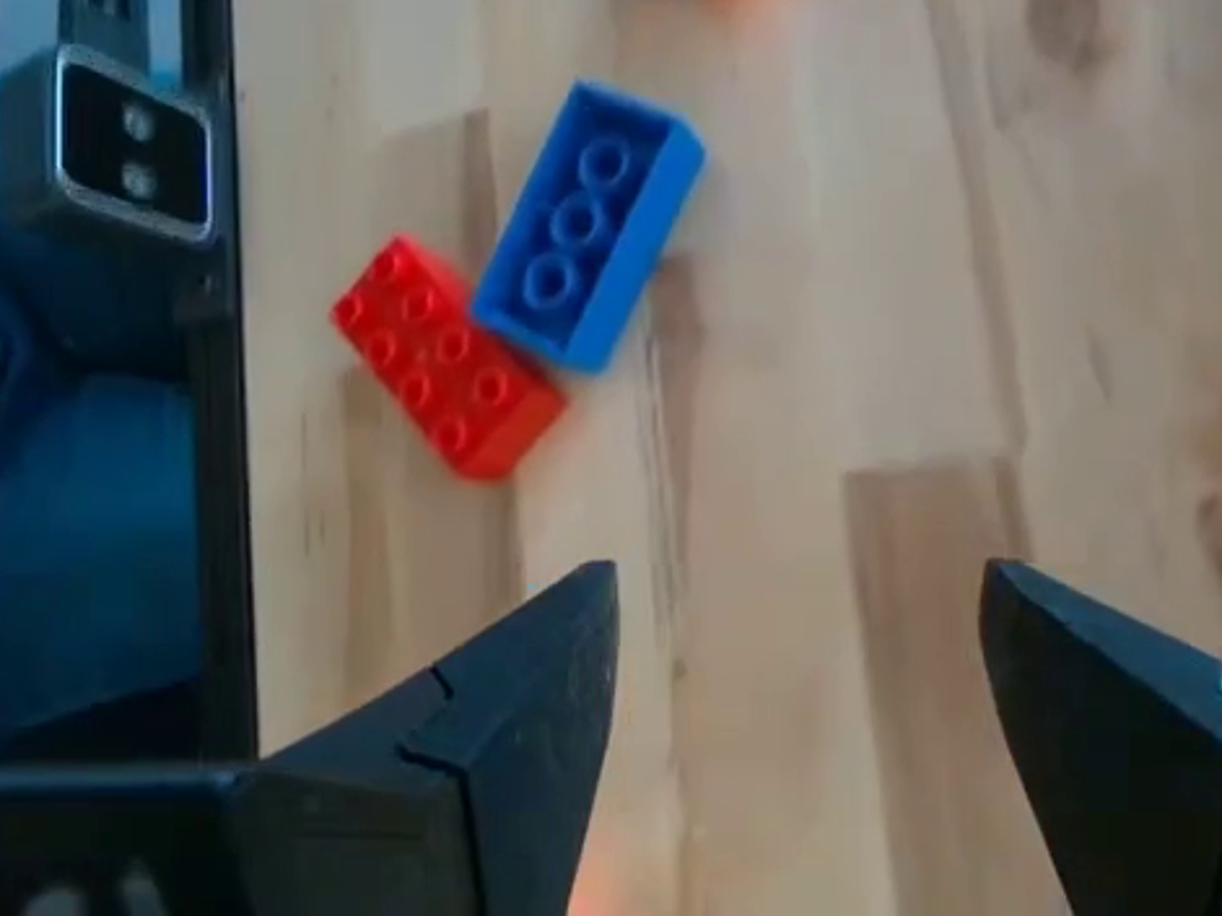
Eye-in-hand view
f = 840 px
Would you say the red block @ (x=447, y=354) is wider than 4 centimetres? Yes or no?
No

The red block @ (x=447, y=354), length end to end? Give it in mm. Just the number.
63

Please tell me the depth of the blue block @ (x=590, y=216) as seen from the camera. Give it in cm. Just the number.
20.7

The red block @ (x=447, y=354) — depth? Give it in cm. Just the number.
21.2

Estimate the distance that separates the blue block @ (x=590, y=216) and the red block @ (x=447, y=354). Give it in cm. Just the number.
5.0

